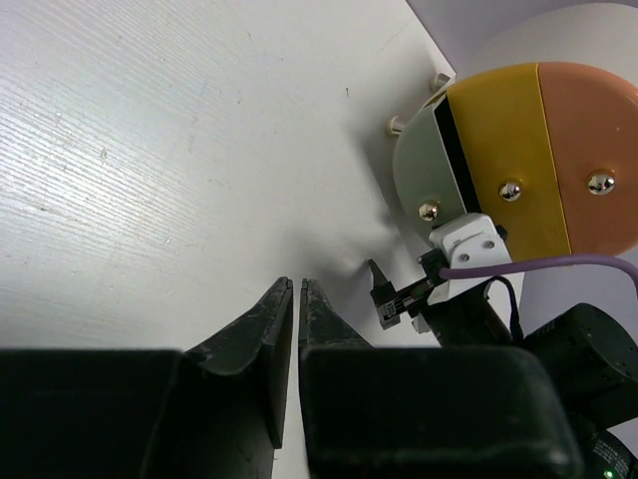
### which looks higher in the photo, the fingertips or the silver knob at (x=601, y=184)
The silver knob at (x=601, y=184) is higher in the photo.

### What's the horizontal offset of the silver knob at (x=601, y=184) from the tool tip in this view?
25.3 centimeters to the right.

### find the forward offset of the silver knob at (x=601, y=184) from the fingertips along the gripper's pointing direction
Around 17.0 centimeters to go.

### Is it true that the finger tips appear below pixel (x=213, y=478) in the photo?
No.

